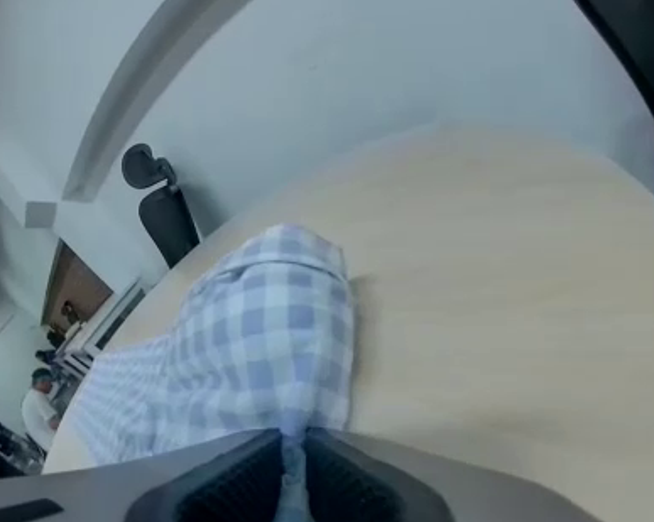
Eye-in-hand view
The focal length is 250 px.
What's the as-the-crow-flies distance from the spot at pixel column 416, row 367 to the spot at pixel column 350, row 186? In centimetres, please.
32 cm.

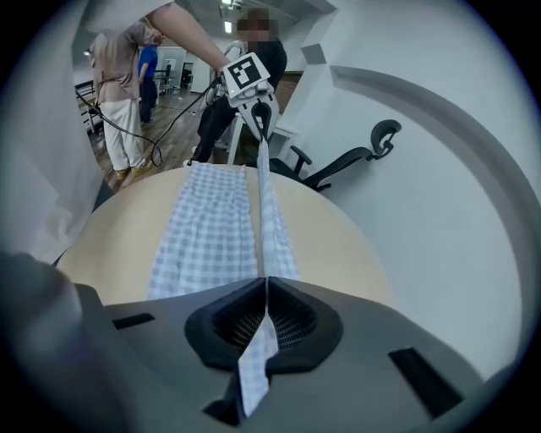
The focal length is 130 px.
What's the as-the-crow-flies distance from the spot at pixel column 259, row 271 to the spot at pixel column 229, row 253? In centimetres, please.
7 cm.

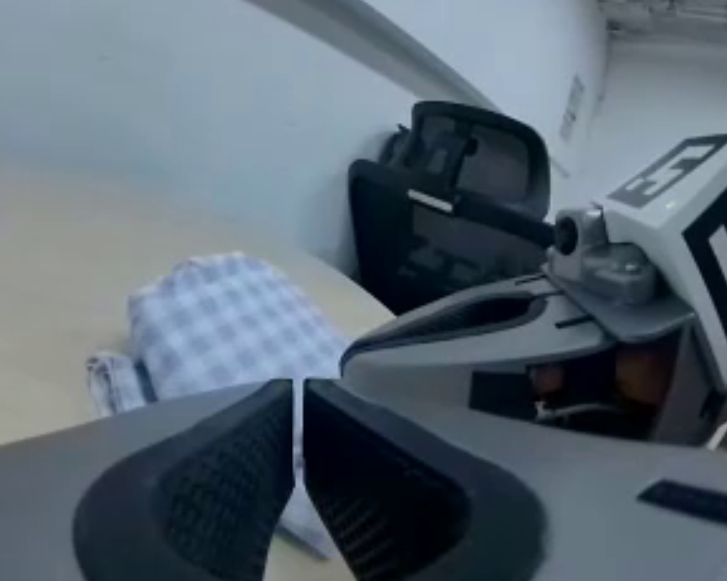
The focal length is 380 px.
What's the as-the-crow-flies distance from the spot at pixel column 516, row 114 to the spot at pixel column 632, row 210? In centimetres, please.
249 cm.

